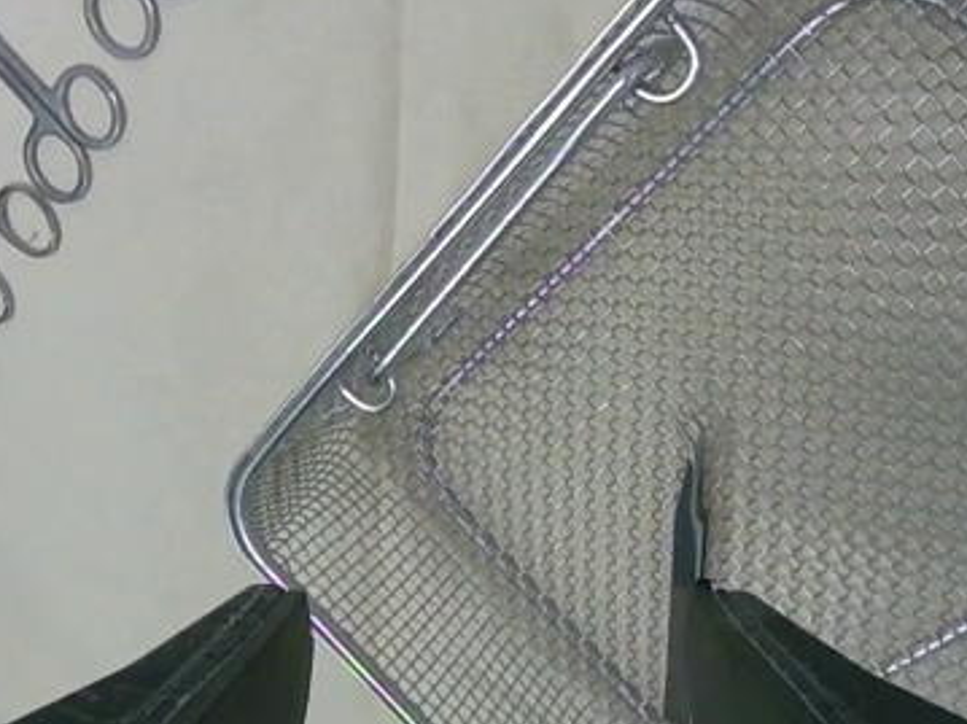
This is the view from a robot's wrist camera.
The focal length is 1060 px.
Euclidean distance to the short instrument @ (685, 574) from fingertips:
20 centimeters.
